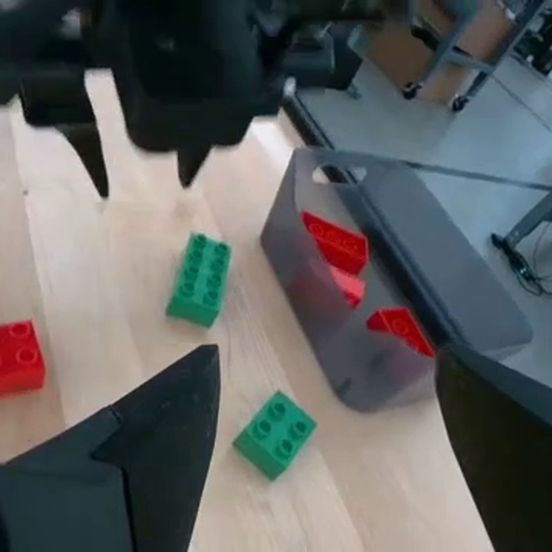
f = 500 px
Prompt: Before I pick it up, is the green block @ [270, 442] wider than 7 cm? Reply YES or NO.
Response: NO

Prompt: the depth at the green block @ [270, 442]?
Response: ~27.4 cm

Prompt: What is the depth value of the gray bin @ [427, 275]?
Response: ~42.6 cm

